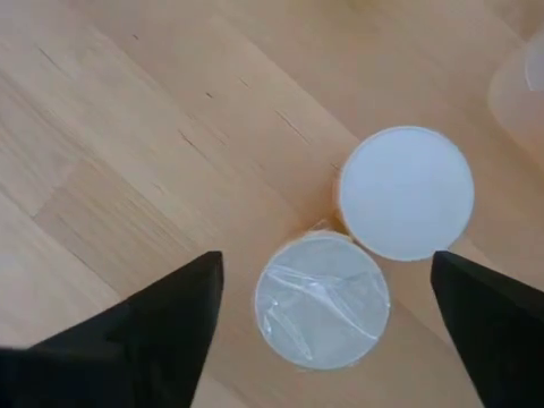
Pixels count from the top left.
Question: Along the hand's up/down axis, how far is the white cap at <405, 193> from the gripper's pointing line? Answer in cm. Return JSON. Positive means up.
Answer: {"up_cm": 1.8}

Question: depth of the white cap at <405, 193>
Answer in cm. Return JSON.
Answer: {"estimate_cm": 11.7}

